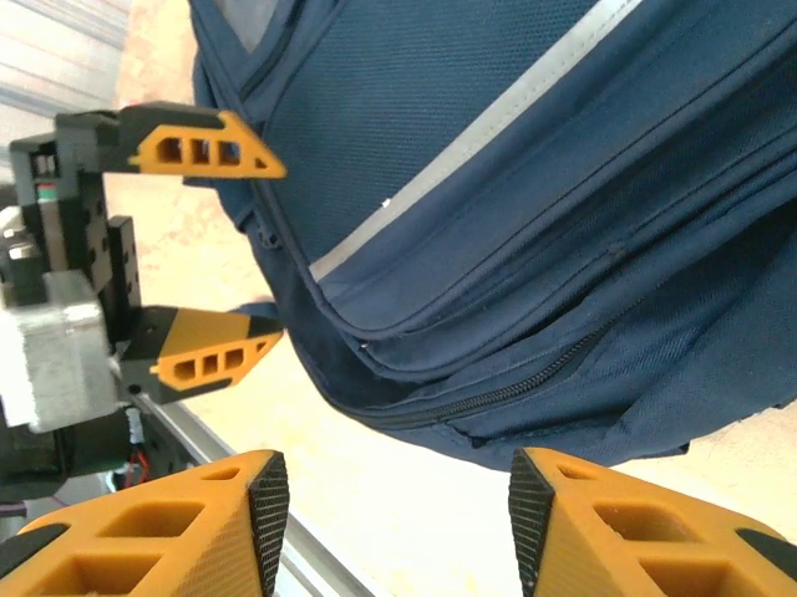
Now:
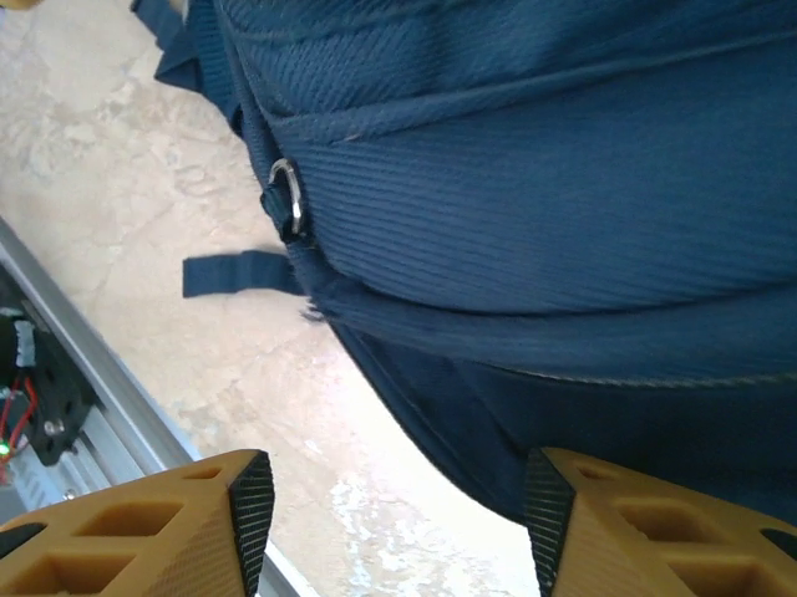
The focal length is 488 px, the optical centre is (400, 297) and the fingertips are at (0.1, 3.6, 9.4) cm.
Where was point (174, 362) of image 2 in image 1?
[244, 415]
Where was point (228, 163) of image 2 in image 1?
[248, 254]
